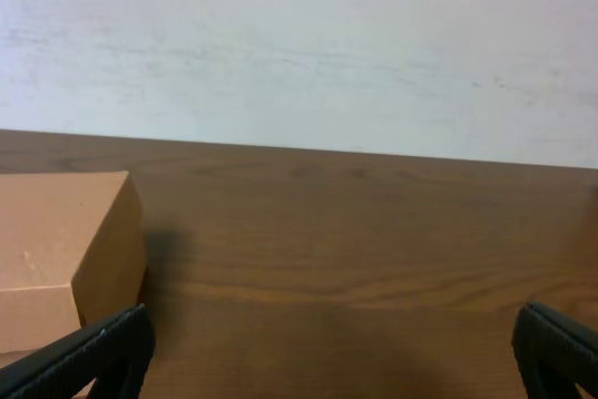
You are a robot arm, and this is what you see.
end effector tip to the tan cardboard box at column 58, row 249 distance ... 188 millimetres.
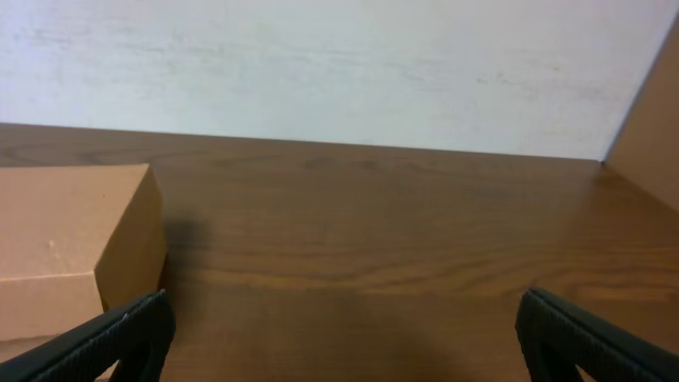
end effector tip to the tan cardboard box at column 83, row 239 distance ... 187 millimetres.
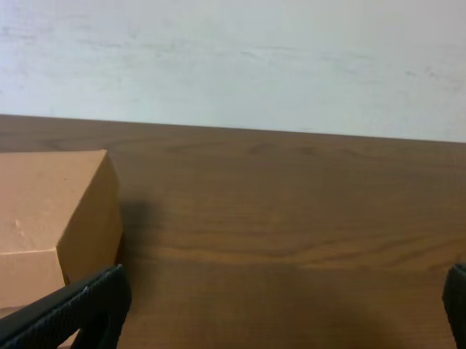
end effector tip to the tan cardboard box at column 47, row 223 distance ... 182 millimetres.
